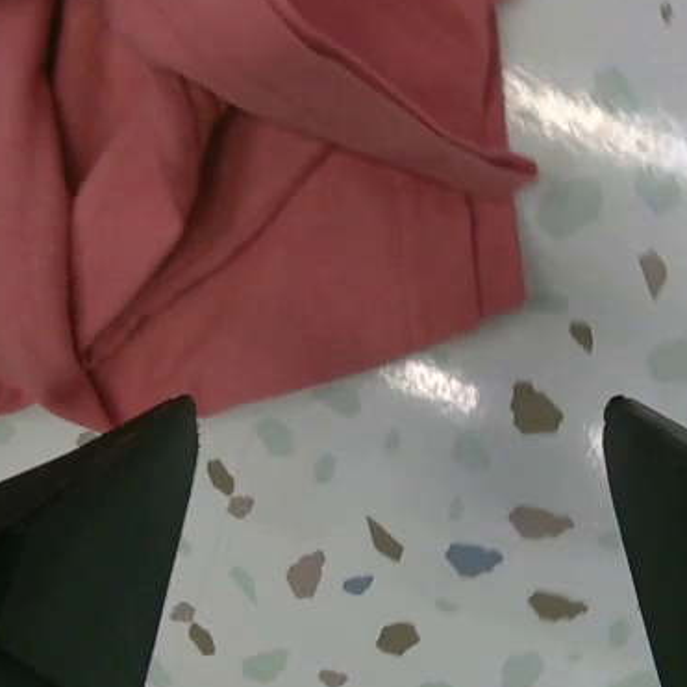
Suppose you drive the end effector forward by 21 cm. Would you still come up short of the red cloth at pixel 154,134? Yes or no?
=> No.
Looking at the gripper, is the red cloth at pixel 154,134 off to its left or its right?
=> Hmm, left.
